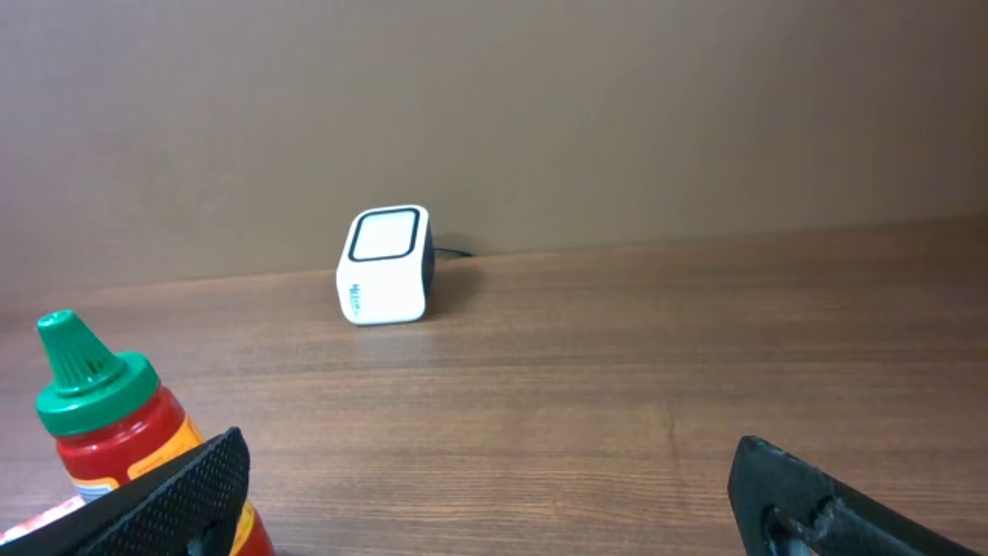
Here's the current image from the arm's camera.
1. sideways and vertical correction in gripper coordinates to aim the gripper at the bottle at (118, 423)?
Left: 0.144 m, down: 0.061 m.
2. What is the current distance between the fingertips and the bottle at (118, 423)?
About 0.175 m.
